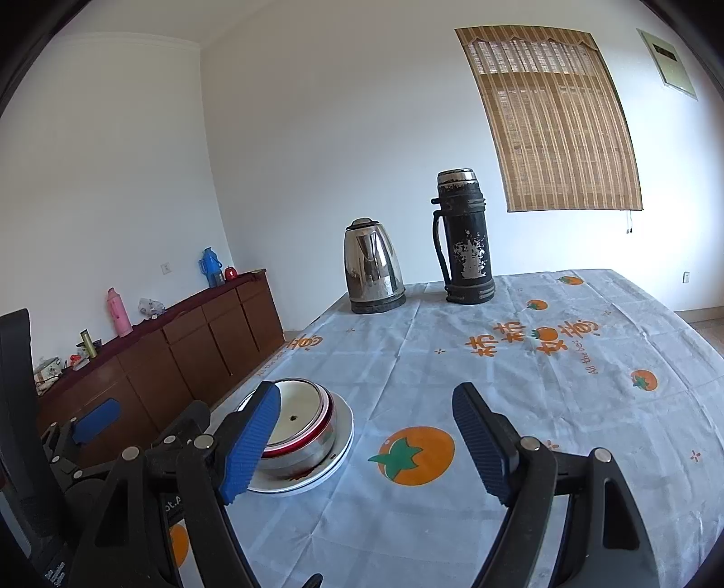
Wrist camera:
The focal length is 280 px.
Operator: Between the tablecloth at <521, 385> and the spot at pixel <165, 376>, what's the distance?
Robot: About 2.03 meters
Operator: More than 0.6 meters between the camera and the tablecloth at <521, 385>? True or false?
Robot: False
Operator: How far away does the spot at pixel <276, 222> sit from the point where this was shot?
Robot: About 2.31 meters
Operator: Need depth of the spot at pixel <281, 186> from the camera.
Robot: About 2.15 meters
Operator: Less than 1 meter from the camera: is that where the spot at pixel <165, 376> is? True or false?
Robot: False
Operator: How far is the spot at pixel <194, 160> from where the picture was taken?
Robot: About 2.11 meters
